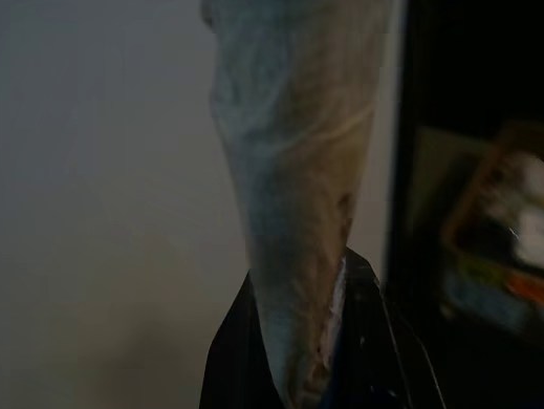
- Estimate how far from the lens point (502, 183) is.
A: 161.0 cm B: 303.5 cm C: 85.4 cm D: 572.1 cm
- C
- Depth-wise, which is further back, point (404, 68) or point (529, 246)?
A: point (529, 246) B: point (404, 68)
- A
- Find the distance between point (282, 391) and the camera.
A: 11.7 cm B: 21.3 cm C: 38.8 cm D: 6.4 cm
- D
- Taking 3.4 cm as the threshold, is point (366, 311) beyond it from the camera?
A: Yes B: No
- A
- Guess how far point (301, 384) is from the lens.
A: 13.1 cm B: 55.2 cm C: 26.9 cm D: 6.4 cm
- D
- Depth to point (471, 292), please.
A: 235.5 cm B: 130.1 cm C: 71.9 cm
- C
